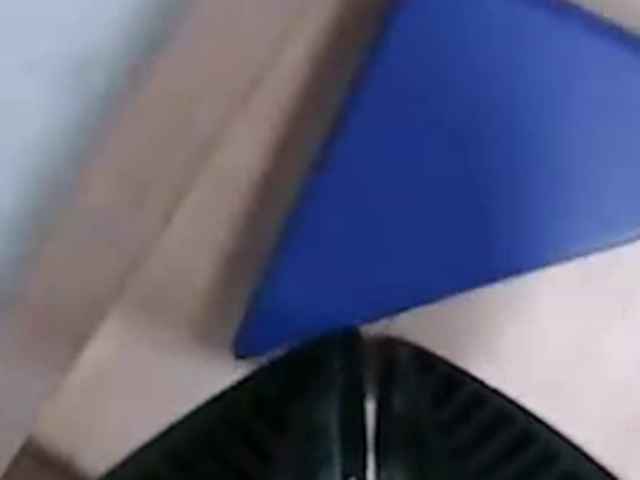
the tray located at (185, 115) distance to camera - 0.11 m
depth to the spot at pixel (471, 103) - 0.11 m
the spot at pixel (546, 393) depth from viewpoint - 0.13 m
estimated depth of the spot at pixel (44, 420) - 0.13 m
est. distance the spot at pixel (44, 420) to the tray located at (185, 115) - 0.04 m
